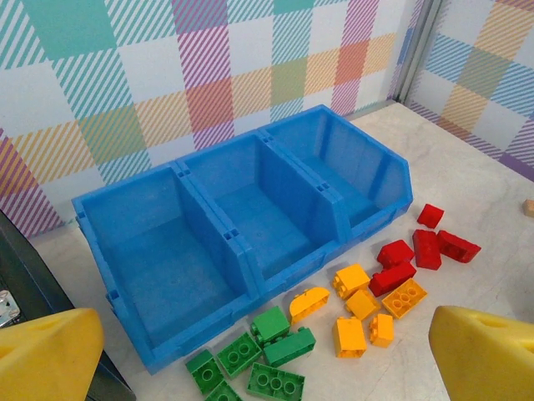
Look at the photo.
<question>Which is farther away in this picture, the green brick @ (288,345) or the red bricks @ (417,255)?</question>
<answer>the red bricks</answer>
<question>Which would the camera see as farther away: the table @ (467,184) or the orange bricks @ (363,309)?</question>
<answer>the table</answer>
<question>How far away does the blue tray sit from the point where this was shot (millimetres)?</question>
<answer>about 395 millimeters</answer>
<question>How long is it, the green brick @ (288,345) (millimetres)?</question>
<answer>about 64 millimeters</answer>
